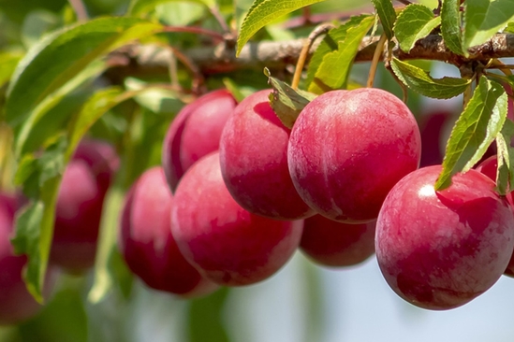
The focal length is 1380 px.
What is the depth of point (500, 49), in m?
0.35
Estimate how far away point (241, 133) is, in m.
0.36
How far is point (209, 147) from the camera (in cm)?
40.7
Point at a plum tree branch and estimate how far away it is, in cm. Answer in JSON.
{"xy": [366, 51], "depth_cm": 38.1}
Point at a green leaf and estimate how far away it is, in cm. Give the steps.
Location: (66, 60)
Edges: (7, 99), (141, 19)
Size in pixels = √((141 - 7)² + (99 - 19)²) = 156 px
Real size ≈ 4.8 cm
Distance = focal length × real size / size in pixels = 1380 × 4.8 / 156 = 42.5 cm
